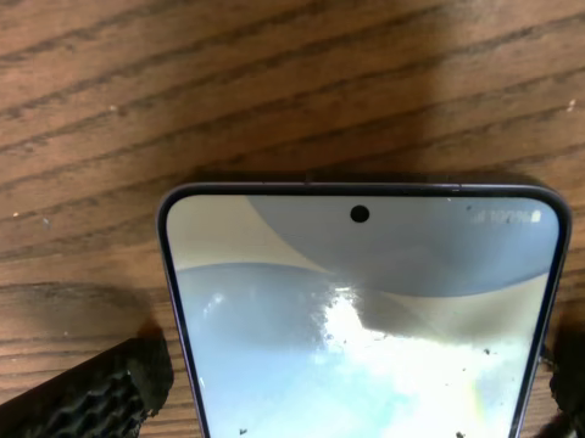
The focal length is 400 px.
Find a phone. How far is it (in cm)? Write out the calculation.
Location: (362, 291)
Opposite edges: (174, 310), (549, 310)
Size in pixels = 549 - 174 = 375 px
Physical size ~ 7.4 cm
Depth = focal length * physical size / size in pixels = 400 * 7.4 / 375 = 7.9 cm
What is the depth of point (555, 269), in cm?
7.4
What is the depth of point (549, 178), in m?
0.076
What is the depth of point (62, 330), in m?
0.092
